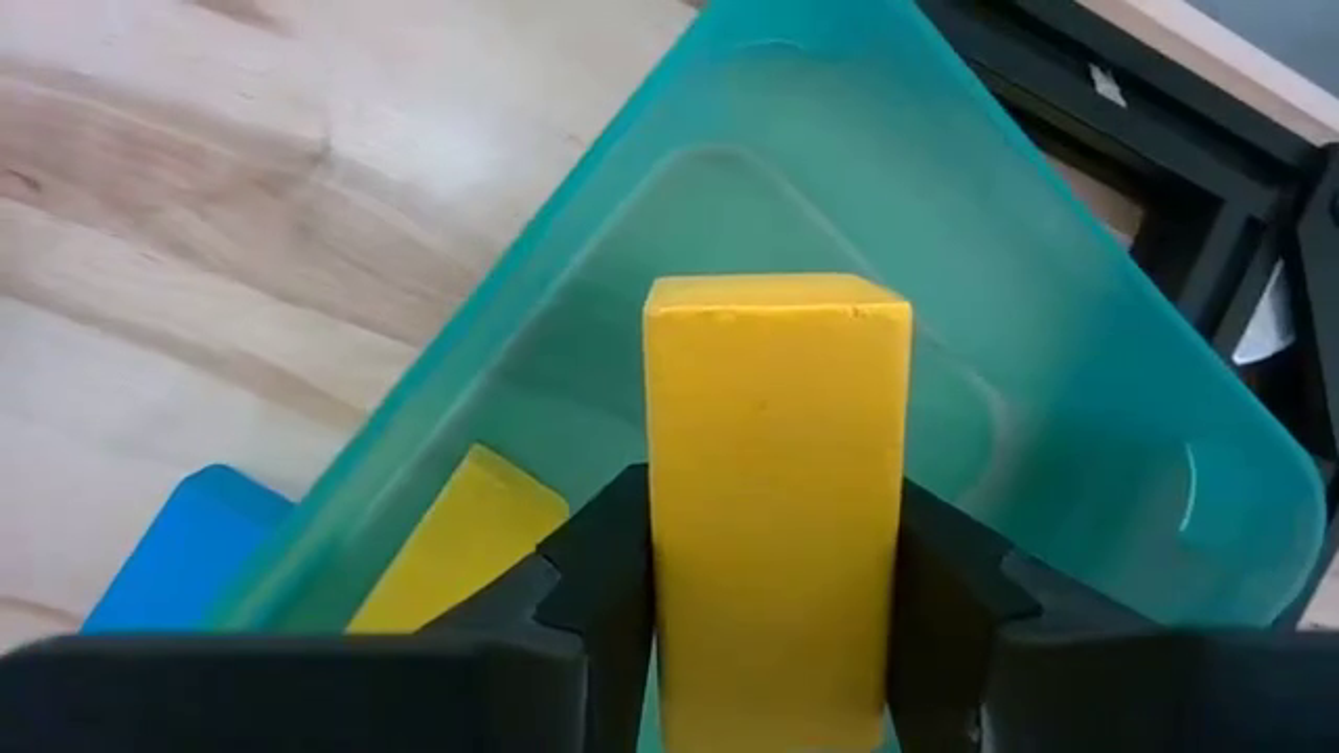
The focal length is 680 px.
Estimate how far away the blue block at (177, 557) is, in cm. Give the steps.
Physical span ≈ 1.8 cm
Edge pixels: (147, 534), (223, 593)
Span in the image = √((223 - 147)² + (593 - 534)²) = 96 px
Distance = focal length × physical span / span in the image = 680 × 1.8 / 96 = 12.8 cm
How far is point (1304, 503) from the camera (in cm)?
10.7
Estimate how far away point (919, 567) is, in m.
0.075
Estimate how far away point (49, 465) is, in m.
0.136
